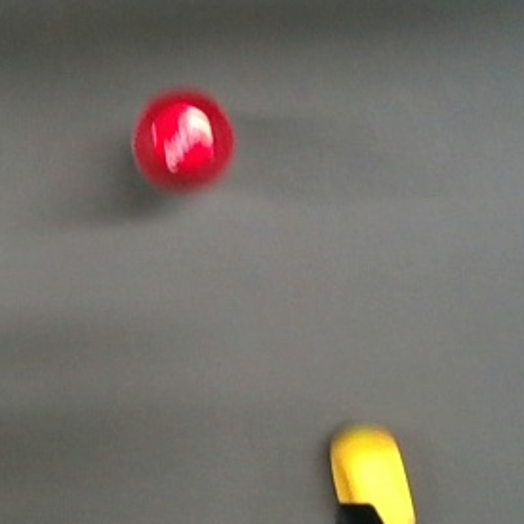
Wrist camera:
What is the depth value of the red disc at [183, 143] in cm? ~30.8 centimeters.
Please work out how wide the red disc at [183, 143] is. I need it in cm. ~4.5 centimeters.
